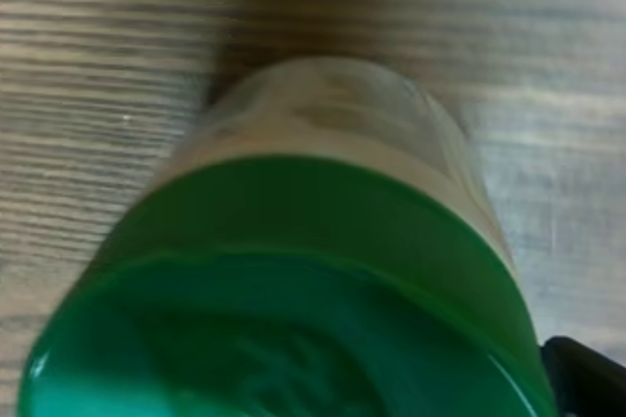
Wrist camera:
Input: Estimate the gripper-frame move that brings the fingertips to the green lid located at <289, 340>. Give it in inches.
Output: The fingertips need to go 0.2 in to the right, 1.0 in up and 0.8 in back.
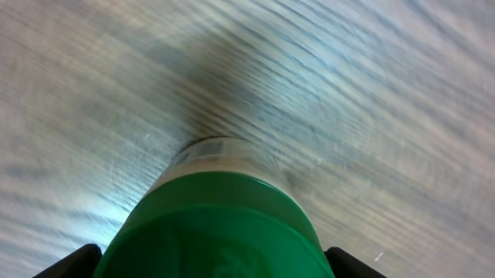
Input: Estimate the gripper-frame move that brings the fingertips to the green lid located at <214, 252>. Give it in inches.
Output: The fingertips need to go 0.0 in to the right, 0.9 in up and 0.9 in back.
